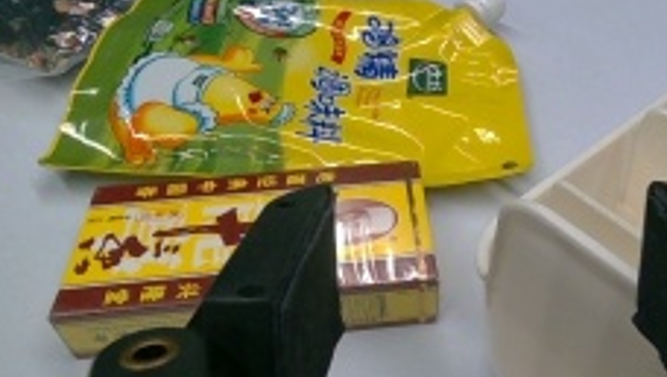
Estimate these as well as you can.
Q: What's the distance from my viewpoint to the spot at [451, 372] (millimetres)?
A: 203 millimeters.
Q: Compute the norm of the vector from the spot at [557, 127] to the spot at [656, 293]. (in millimetres)
A: 213 millimeters.
Q: Based on this photo, what's the distance between the spot at [542, 45] and the spot at [361, 322] (millimetres)?
A: 203 millimeters.
Q: What is the distance between the spot at [375, 246] and the spot at [451, 372], measured point to point (millimetres)?
A: 48 millimeters.
